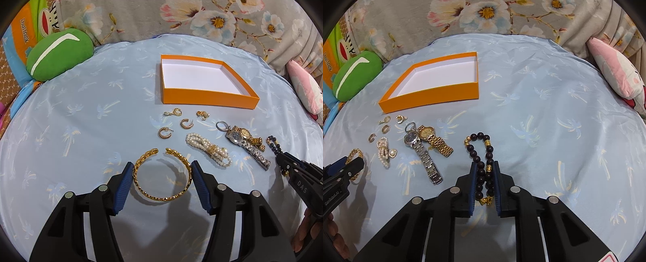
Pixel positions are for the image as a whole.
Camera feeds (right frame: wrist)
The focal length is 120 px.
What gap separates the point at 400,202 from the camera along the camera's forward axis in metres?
0.10

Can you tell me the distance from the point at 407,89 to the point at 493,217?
322mm

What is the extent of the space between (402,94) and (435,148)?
0.673ft

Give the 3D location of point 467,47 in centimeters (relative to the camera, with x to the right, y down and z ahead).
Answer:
(-6.6, -32.4, 37.6)

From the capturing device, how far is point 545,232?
49 mm

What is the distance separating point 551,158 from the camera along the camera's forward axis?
13.0 cm

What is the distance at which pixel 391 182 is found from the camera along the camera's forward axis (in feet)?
0.38

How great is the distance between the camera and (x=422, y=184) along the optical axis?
4.64 inches

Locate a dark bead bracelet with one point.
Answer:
[482, 159]

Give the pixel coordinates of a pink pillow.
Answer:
(615, 68)

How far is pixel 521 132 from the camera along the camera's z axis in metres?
0.16

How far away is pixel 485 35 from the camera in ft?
1.31

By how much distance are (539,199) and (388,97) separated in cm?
31.6

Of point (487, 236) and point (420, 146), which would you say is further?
point (420, 146)

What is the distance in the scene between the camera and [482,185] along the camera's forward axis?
114 mm

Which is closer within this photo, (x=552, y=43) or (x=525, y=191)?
(x=525, y=191)

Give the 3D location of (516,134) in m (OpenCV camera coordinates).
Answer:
(0.039, -0.001, 0.155)

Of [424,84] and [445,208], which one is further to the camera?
[424,84]

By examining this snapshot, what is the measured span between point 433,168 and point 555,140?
15.2 centimetres
